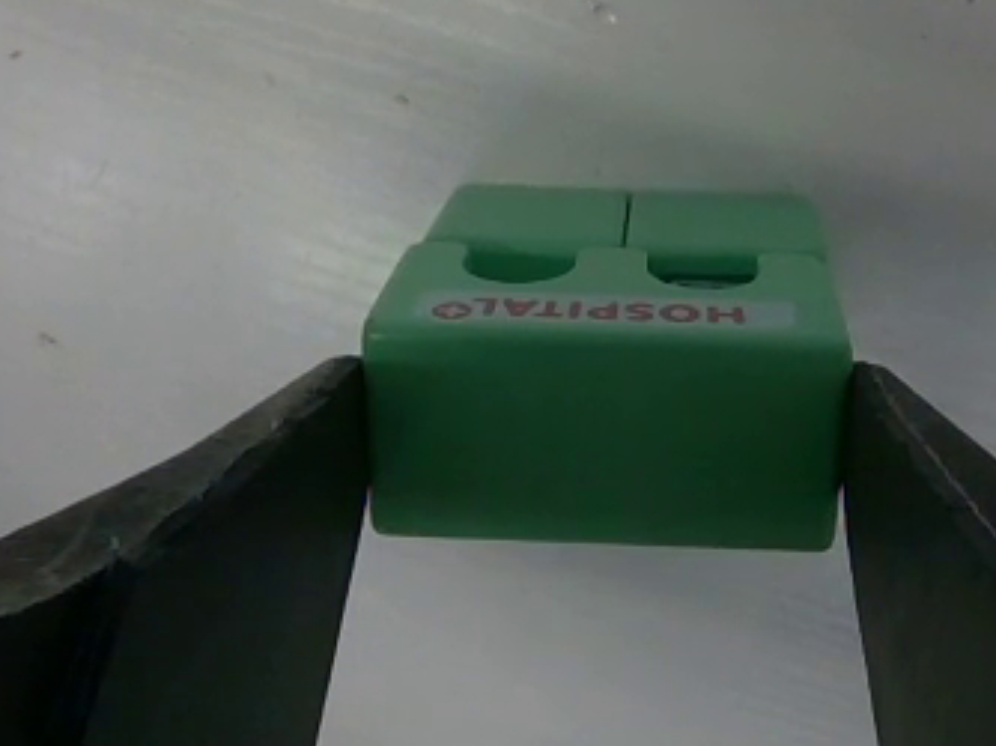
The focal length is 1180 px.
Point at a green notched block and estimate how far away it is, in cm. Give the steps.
Location: (612, 368)
Opposite edges: (364, 357), (846, 375)
Span in pixels = √((846 − 364)² + (375 − 357)²) = 482 px
Actual span ≈ 5.7 cm
Depth = focal length × actual span ÷ span in pixels = 1180 × 5.7 ÷ 482 = 14.0 cm
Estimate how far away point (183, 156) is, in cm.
19.8
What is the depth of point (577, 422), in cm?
14.0
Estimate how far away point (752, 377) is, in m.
0.138
